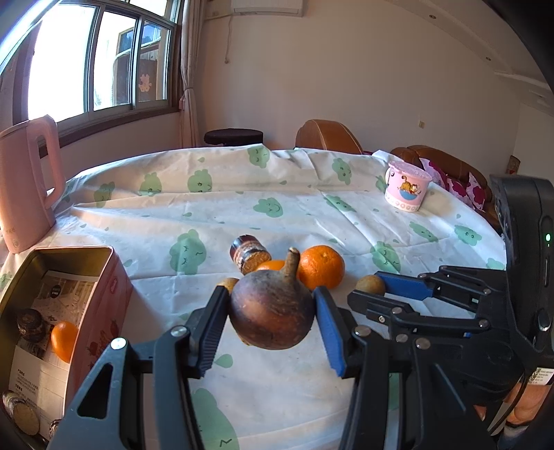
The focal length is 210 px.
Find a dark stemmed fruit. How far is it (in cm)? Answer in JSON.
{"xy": [274, 312], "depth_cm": 9.7}
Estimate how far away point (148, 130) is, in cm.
142.7
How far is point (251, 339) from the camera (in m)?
0.099
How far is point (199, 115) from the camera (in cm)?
204.5
